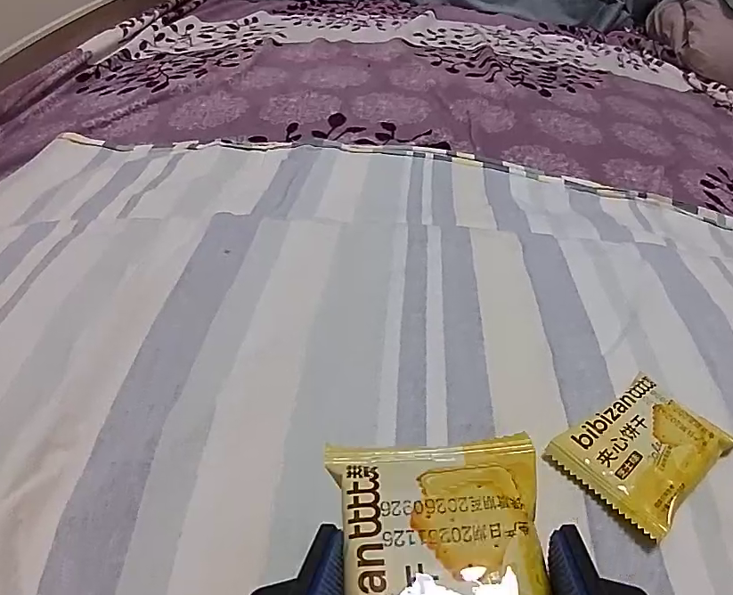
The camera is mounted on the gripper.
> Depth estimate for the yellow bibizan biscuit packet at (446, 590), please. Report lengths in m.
It's 0.10 meters away.
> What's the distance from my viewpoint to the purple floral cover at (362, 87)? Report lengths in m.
About 0.71 meters from the camera.
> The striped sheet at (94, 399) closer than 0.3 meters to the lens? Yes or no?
Yes
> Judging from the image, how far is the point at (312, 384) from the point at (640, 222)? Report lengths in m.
Around 0.39 meters.
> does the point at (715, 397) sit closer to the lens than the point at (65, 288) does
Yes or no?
Yes
